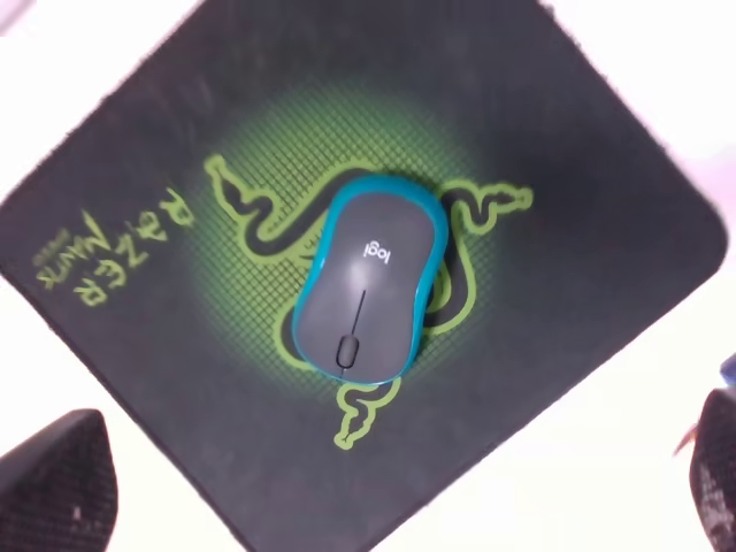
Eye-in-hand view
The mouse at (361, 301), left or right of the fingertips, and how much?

left 8 mm

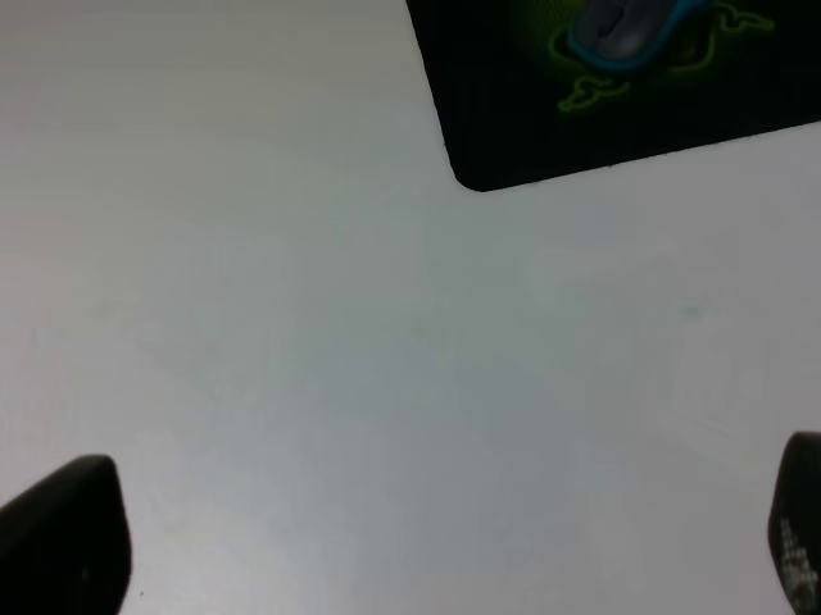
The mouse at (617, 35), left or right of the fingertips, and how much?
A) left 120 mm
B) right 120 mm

B) right 120 mm

